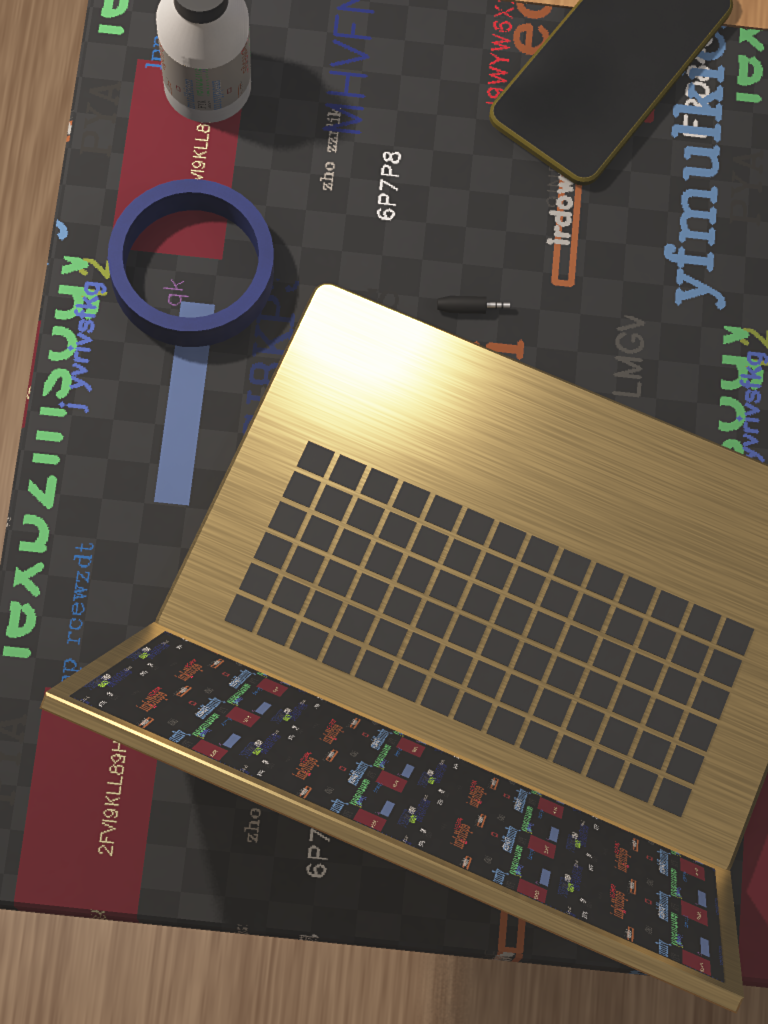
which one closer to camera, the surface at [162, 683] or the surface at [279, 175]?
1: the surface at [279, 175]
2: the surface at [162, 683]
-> 2
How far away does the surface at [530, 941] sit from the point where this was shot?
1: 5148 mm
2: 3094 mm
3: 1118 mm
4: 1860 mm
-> 3
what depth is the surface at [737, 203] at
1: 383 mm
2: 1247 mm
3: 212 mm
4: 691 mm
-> 2
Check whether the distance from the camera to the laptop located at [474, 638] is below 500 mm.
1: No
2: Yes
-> 1
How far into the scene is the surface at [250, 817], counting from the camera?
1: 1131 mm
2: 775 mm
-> 1
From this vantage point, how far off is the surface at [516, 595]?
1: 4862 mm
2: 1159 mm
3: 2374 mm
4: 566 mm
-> 2
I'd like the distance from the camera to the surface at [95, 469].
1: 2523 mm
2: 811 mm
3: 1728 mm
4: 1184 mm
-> 4
